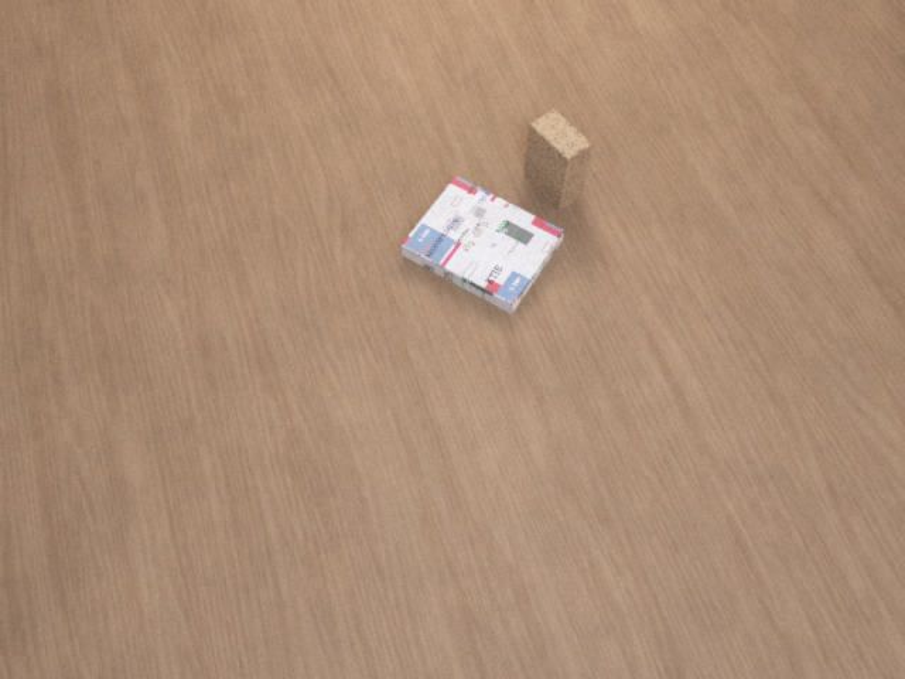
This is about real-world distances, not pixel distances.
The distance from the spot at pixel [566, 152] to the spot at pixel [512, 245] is 0.076 meters.
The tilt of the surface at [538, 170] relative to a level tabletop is 90°.
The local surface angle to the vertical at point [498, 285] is 89°.
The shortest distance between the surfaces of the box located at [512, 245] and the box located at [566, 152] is 0.022 meters.
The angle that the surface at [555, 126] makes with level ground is 0°.
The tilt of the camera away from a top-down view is 28°.
